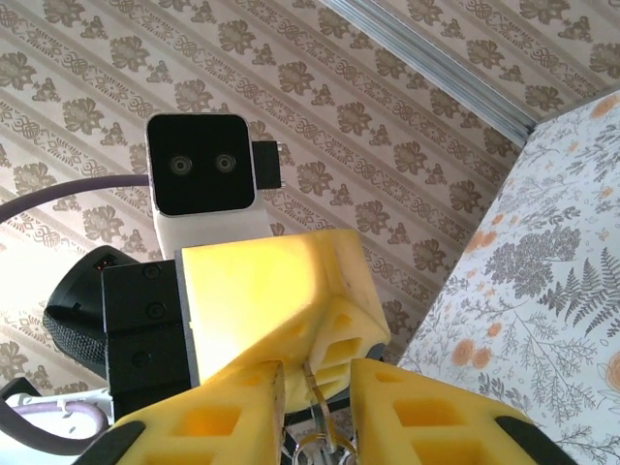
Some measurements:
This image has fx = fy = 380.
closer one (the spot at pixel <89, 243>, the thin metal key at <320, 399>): thin metal key at <320, 399>
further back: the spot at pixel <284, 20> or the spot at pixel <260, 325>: spot at pixel <284, 20>
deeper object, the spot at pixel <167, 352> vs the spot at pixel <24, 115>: spot at pixel <24, 115>
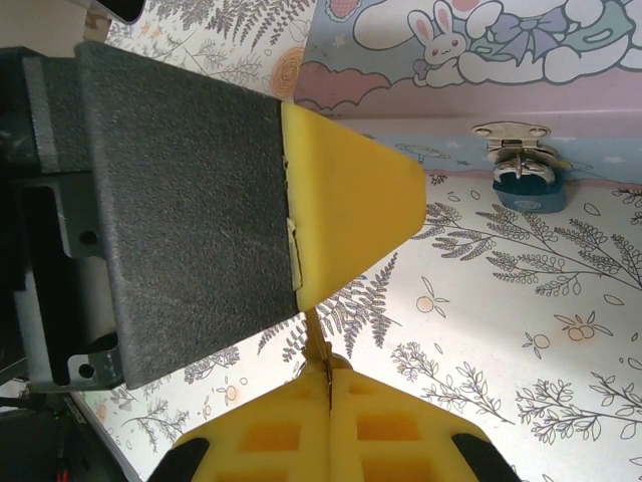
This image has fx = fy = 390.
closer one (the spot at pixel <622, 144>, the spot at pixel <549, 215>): spot at pixel <622, 144>
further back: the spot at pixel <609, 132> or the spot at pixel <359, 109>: spot at pixel <359, 109>
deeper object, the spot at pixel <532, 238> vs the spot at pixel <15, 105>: spot at pixel <532, 238>
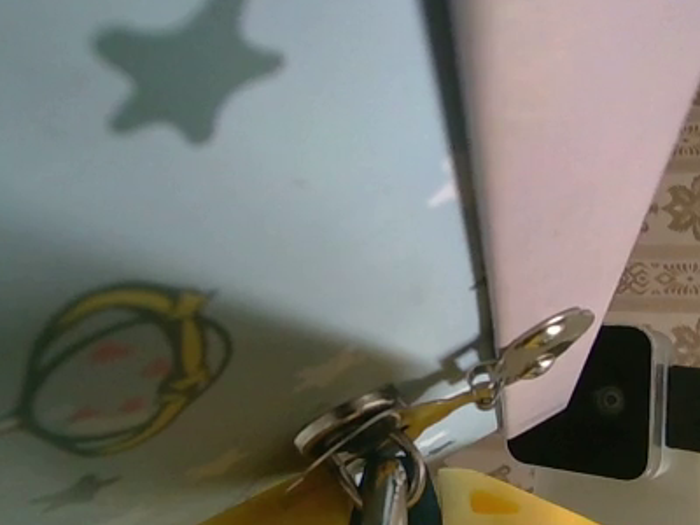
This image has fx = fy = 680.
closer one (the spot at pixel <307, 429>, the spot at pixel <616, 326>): spot at pixel <307, 429>
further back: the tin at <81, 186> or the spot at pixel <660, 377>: spot at pixel <660, 377>
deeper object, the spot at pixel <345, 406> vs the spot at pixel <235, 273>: spot at pixel <345, 406>
